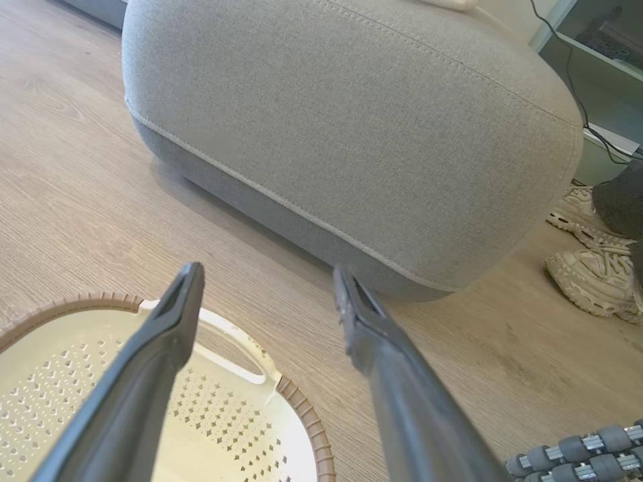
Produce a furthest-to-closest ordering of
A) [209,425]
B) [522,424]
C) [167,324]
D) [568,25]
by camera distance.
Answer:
[568,25]
[522,424]
[209,425]
[167,324]

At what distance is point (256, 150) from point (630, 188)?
3.243ft

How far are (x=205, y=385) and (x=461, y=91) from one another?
1.155 ft

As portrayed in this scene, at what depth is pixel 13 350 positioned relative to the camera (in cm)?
18.2

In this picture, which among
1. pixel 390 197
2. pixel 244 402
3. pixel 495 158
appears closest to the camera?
pixel 244 402

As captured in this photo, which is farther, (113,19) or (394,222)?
(113,19)

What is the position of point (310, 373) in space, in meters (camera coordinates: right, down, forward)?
(-0.016, 0.170, 0.425)

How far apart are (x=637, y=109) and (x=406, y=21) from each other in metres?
1.488

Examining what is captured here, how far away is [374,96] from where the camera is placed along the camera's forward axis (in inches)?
13.34

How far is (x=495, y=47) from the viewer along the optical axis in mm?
329

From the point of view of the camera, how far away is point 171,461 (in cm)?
28.9

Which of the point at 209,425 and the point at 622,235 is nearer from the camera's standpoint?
the point at 209,425

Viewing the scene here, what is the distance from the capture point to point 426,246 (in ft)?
1.344

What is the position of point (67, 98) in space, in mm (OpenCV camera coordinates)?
(-522, -295, 593)

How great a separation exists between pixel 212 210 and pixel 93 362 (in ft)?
1.123

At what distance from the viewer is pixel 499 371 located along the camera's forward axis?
563 millimetres

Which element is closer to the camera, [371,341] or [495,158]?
[371,341]

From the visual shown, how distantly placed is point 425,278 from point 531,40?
4.336 ft

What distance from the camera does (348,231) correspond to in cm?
43.2

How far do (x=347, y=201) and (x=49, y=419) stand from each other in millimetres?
359

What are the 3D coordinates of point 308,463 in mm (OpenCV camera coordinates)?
(-9, 149, 222)

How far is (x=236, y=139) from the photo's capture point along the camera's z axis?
1.343ft

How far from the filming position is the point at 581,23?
1.207m
